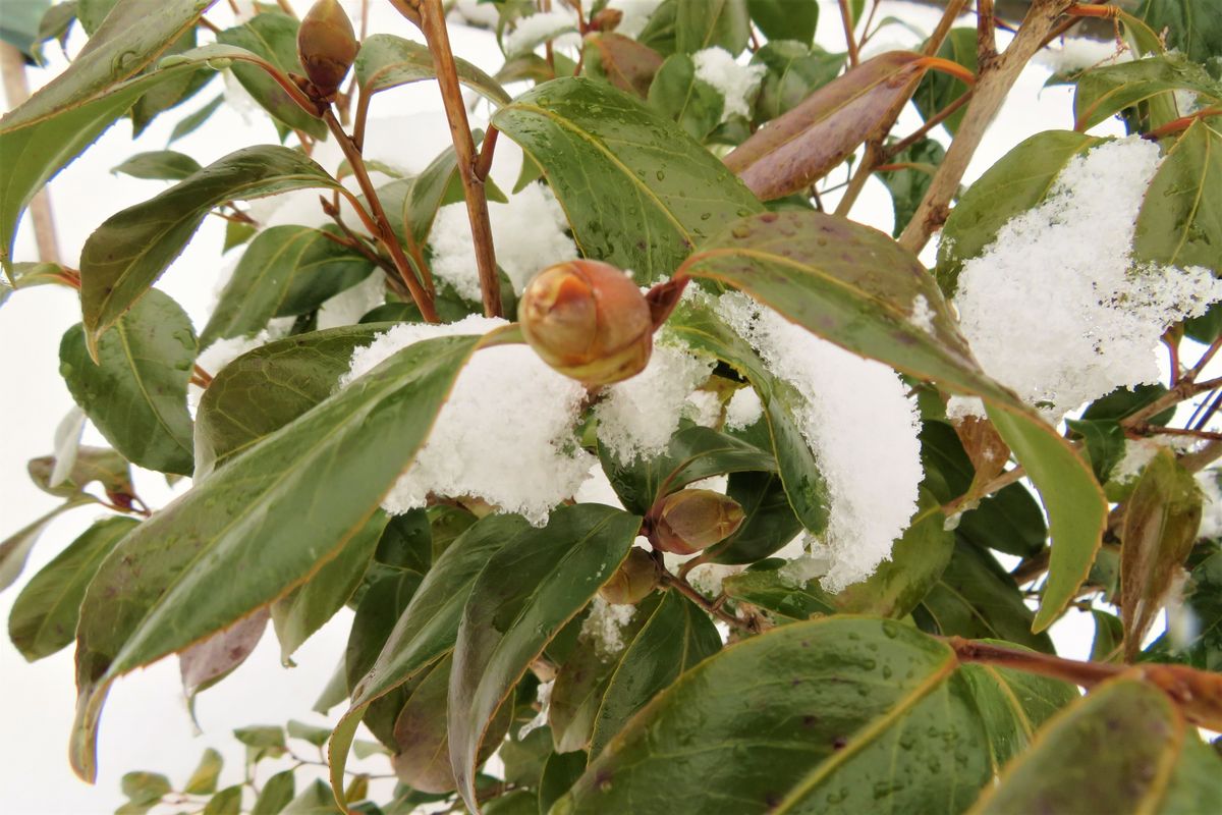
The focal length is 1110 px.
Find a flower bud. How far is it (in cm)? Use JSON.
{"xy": [588, 322], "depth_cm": 16.0}
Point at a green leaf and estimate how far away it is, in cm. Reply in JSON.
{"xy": [258, 523], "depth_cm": 16.3}
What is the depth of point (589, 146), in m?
0.229
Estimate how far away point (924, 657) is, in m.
0.195
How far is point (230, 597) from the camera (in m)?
0.156
